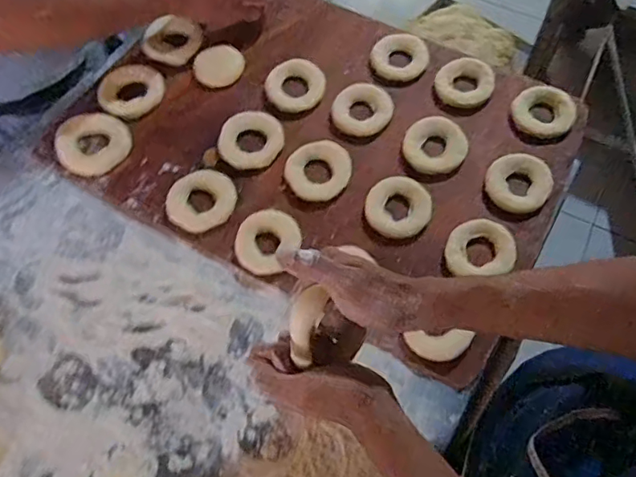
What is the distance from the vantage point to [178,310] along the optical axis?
1.911 ft

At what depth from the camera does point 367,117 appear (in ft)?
2.214

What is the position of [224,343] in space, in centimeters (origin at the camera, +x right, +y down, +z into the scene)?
(-9.8, 11.0, 56.4)

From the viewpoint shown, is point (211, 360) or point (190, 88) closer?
point (211, 360)

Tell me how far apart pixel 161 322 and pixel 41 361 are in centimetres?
12.3

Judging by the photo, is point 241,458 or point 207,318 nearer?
point 241,458

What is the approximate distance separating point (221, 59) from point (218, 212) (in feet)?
0.730

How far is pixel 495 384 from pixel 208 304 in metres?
0.311

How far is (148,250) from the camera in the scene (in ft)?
2.014

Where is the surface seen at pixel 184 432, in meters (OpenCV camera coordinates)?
(-0.130, 0.189, 0.526)

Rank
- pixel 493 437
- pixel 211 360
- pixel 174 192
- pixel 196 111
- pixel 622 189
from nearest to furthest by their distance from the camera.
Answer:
1. pixel 493 437
2. pixel 211 360
3. pixel 174 192
4. pixel 196 111
5. pixel 622 189

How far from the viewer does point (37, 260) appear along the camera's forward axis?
0.614m

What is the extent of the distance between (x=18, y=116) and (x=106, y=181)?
19.9cm

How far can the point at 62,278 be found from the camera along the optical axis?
0.603 meters

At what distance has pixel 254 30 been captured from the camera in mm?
742

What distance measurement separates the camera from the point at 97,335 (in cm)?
57.3

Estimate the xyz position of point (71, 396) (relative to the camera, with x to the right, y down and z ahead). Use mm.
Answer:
(-245, 158, 544)

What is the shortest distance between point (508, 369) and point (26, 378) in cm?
48.5

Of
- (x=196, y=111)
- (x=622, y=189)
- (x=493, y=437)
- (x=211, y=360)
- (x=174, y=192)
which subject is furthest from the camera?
(x=622, y=189)

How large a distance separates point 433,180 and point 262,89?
25.2cm

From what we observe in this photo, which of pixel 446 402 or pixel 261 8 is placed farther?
pixel 261 8

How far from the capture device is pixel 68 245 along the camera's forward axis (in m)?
0.619

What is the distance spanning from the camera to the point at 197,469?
0.511m
